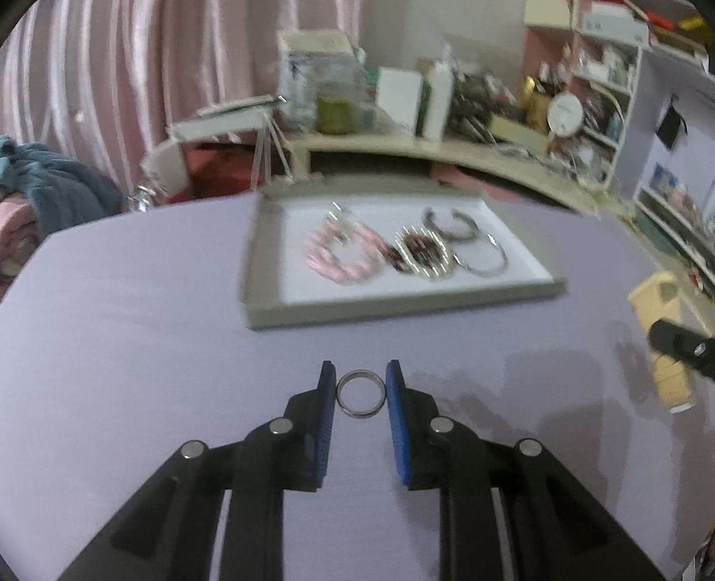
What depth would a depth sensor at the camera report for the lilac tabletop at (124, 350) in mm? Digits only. 179
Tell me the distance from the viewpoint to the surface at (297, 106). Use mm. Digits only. 581
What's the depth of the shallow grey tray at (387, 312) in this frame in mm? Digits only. 218
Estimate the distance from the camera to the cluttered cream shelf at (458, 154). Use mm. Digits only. 659
